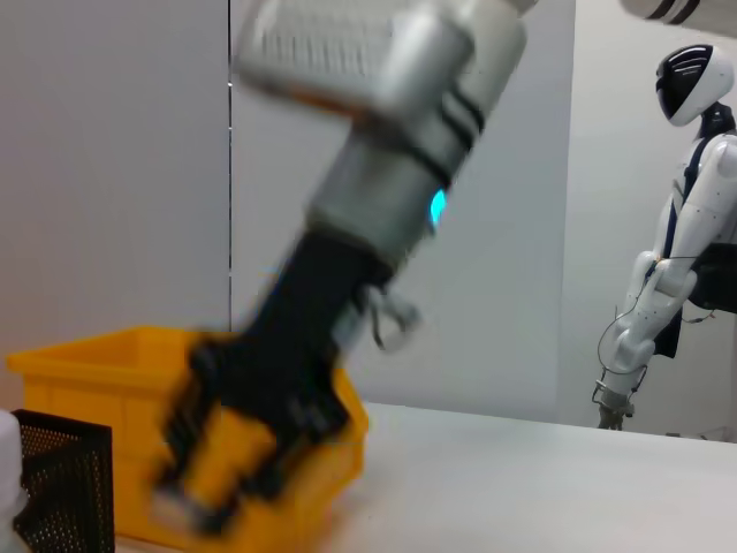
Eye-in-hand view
Q1. Need depth of the yellow trash can at pixel column 93, row 369 from the camera. Use metres. Tell me briefly.
A1. The camera is 0.460 m from the yellow trash can at pixel column 93, row 369.

Q2. Is pixel column 697, row 471 more than 1 m from where the picture was taken?
A2. nope

Q3. distance camera pixel column 71, row 302
Use metres. Tell me briefly.
A3. Pixel column 71, row 302 sits about 0.625 m away.

Q4. For pixel column 631, row 188 and pixel column 433, row 346, how much farther from the camera is the first? Use metres. Tell me briefly.
A4. 1.252 m.

